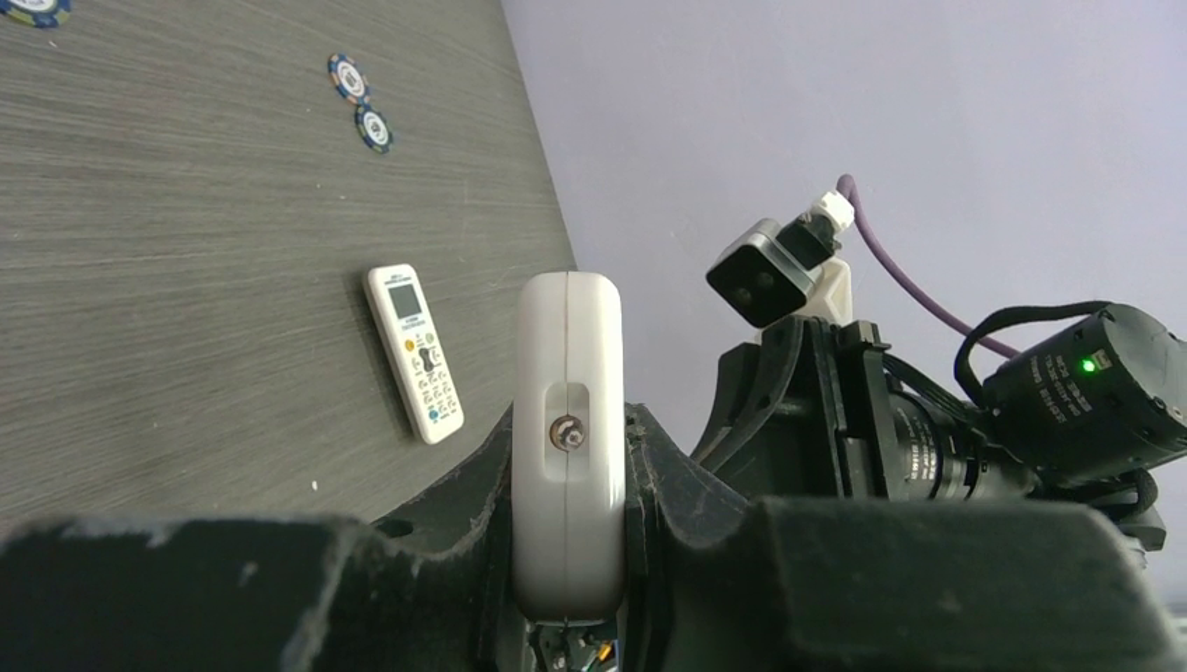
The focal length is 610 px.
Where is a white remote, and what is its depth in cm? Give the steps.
Position in the image: (394, 286)
Edge pixels: (386, 266), (443, 437)
Span in the image = √((443 − 386)² + (437 − 266)²) = 180 px
True span ≈ 13.0 cm
Distance = focal length × true span ÷ span in the image = 610 × 13.0 ÷ 180 = 44.1 cm
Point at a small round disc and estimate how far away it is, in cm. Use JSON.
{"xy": [347, 77], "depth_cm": 47.4}
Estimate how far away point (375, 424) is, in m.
0.413
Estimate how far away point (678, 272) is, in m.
0.822
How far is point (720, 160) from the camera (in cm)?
78.4
